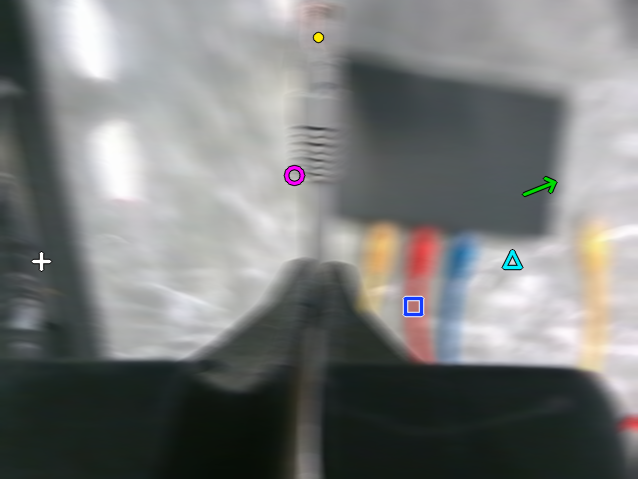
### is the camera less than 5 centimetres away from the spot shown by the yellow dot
No

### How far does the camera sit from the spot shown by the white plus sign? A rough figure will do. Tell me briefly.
Close to 31 centimetres.

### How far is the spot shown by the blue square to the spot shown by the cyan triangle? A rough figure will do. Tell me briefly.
Roughly 8 centimetres.

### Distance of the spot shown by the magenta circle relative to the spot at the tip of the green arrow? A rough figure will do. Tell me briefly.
Roughly 18 centimetres in a straight line.

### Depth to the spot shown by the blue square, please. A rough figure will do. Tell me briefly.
Approximately 34 centimetres.

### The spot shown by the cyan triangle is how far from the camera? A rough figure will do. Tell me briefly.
Estimated at 36 centimetres.

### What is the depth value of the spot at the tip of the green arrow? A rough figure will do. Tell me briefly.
That's 33 centimetres.

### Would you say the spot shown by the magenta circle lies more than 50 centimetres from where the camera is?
No

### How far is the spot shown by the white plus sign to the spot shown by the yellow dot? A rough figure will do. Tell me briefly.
Close to 27 centimetres.

